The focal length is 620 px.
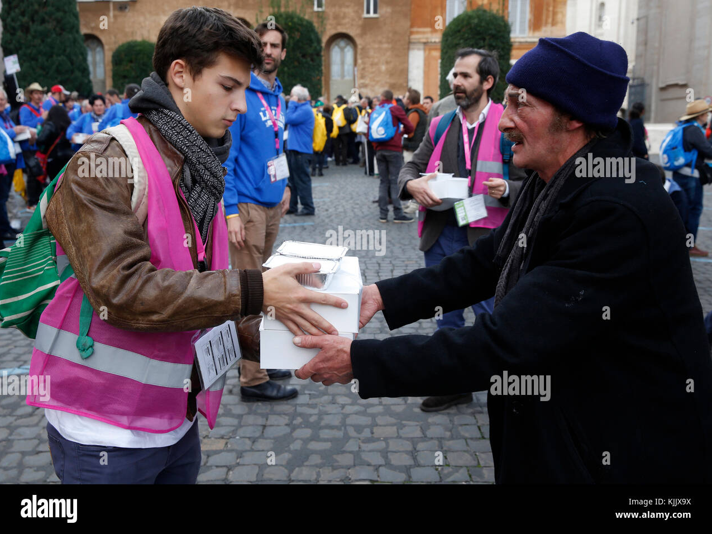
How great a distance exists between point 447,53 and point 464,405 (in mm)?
19198

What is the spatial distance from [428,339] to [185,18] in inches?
46.9

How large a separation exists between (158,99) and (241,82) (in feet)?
0.86

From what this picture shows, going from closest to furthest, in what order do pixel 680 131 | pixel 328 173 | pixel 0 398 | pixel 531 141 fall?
pixel 531 141
pixel 0 398
pixel 680 131
pixel 328 173

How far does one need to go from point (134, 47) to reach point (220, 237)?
110 feet

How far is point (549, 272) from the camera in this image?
169 centimetres

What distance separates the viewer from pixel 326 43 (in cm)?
3459

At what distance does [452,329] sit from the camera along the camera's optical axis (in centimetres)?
188

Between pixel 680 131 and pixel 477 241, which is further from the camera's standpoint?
pixel 680 131

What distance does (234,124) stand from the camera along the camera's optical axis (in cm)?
427

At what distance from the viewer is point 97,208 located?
5.28 ft

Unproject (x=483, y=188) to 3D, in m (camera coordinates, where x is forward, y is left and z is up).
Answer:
(4.13, -0.85, 0.52)

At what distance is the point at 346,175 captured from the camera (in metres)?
18.2

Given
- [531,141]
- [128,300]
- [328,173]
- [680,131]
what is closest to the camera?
[128,300]

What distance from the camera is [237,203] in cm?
443

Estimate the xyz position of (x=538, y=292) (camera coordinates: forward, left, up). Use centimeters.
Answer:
(169, -50, -7)

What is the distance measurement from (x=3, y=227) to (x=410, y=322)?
341 inches

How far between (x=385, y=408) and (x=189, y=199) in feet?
9.08

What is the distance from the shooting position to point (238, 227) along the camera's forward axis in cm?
433

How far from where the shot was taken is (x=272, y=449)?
374 centimetres

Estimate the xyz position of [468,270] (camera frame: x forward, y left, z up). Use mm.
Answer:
(2391, -433, -12)
